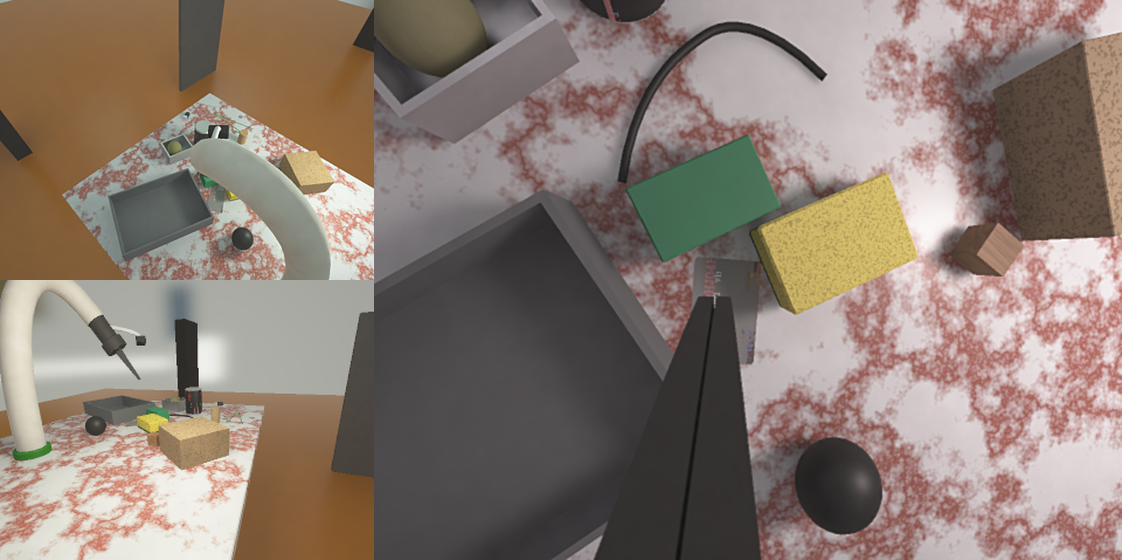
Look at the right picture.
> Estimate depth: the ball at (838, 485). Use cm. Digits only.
25.4
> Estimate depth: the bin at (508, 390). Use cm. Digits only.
26.8
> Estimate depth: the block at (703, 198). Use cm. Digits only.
24.0
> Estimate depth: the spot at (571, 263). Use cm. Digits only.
27.0
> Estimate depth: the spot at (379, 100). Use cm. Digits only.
24.6
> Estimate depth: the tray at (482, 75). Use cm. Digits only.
21.9
